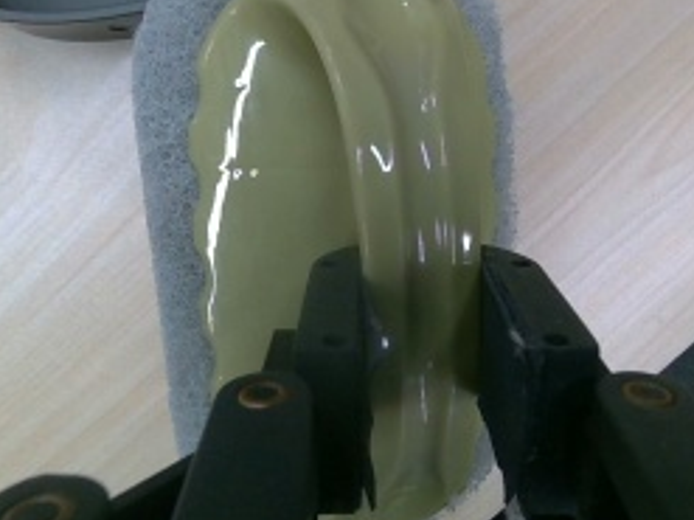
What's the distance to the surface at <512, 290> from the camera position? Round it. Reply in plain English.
Maybe 9 centimeters.

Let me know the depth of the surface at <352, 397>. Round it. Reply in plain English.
Roughly 7 centimeters from the viewpoint.

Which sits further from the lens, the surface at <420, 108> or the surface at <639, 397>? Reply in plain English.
The surface at <420, 108> is more distant.

